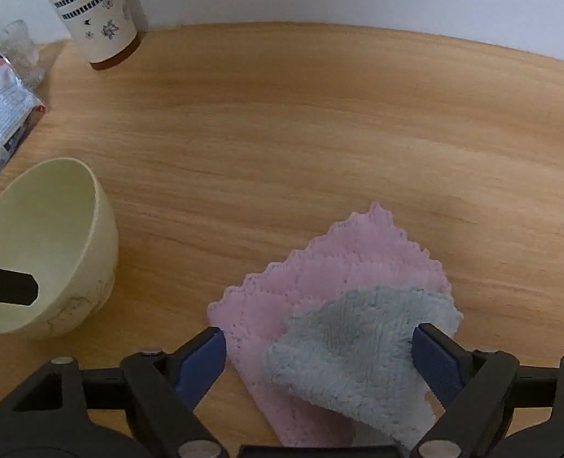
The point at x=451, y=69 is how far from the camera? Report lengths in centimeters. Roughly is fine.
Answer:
About 29 centimeters.
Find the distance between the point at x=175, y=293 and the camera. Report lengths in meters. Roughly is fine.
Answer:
About 0.25 meters.
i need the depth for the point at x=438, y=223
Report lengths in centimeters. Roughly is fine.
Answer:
About 23 centimeters.
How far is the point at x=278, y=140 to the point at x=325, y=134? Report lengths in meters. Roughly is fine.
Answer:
About 0.03 meters.
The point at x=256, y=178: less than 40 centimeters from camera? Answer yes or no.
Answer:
Yes.
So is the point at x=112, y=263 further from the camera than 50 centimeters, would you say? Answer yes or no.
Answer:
No.
